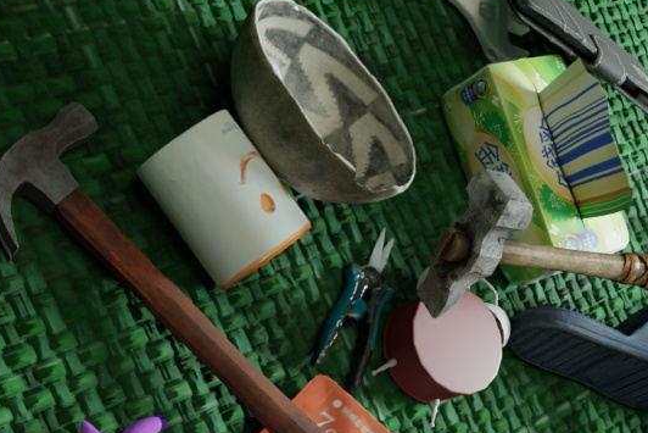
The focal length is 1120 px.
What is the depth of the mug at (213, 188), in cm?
81.3
